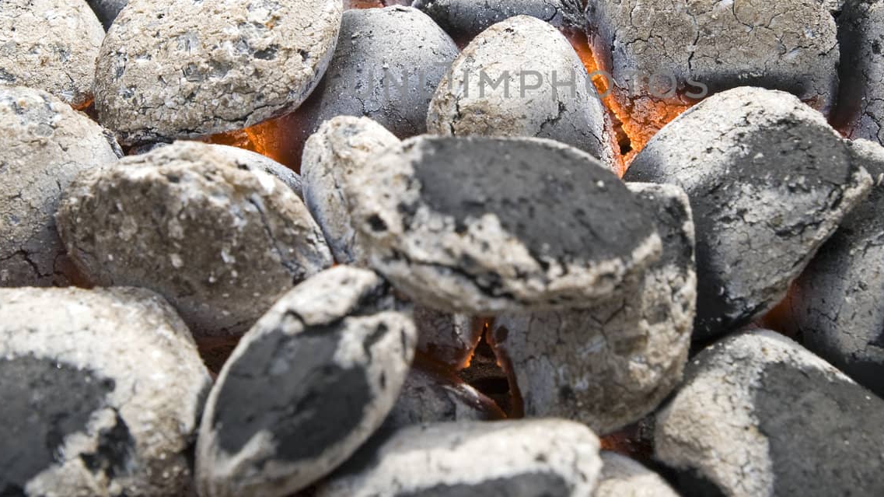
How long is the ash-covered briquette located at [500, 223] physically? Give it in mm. 56mm.
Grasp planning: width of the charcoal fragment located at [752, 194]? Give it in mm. 49mm.
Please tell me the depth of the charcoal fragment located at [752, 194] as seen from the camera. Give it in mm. 318mm.
